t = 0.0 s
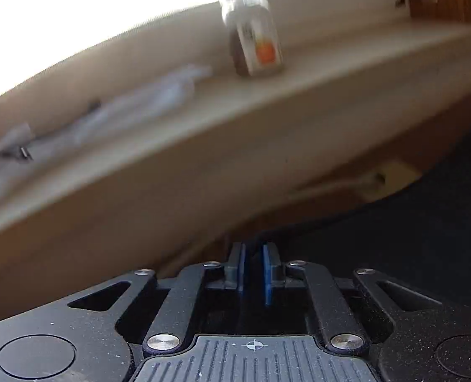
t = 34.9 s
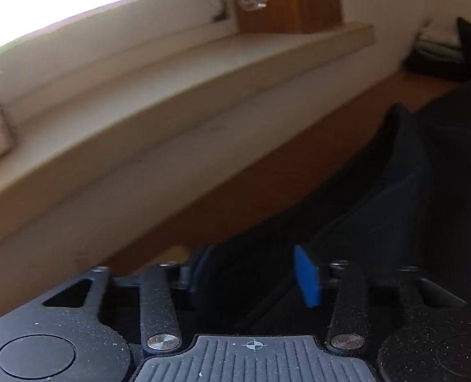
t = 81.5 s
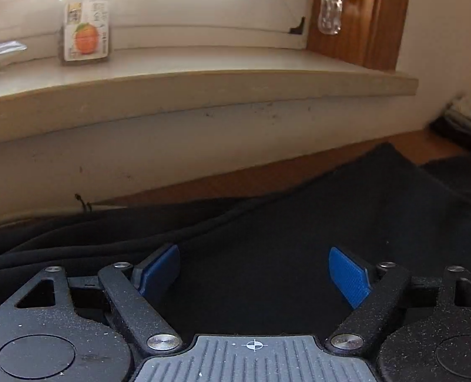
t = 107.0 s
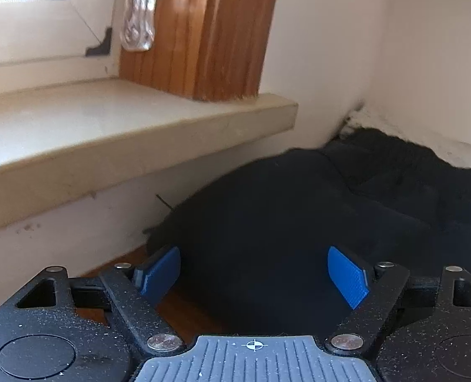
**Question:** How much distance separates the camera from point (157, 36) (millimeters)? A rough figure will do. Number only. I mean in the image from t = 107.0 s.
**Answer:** 224

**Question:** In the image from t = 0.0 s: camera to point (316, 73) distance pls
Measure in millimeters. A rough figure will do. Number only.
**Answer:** 230

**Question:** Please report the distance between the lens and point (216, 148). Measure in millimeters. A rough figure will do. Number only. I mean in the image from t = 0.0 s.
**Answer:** 215

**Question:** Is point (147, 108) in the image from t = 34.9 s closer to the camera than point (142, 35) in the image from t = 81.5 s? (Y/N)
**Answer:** Y.

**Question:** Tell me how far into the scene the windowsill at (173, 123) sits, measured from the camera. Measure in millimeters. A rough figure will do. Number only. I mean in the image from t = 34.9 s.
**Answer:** 215

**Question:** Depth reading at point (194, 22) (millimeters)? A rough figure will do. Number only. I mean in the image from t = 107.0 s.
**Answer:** 200

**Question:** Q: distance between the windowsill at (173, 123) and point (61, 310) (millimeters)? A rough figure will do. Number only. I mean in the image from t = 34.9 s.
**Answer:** 165

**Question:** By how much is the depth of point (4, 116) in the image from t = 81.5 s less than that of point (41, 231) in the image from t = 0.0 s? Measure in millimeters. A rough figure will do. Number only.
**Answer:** 51

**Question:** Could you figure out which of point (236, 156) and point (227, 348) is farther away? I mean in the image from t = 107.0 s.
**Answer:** point (236, 156)

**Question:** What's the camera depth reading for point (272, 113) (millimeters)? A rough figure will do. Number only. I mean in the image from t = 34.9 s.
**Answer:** 330

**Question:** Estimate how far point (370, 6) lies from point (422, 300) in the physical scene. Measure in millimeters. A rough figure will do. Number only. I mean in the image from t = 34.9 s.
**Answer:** 472

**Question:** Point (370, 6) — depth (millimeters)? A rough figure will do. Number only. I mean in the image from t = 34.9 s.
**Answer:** 391

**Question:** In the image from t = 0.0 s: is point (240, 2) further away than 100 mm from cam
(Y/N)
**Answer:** Y.

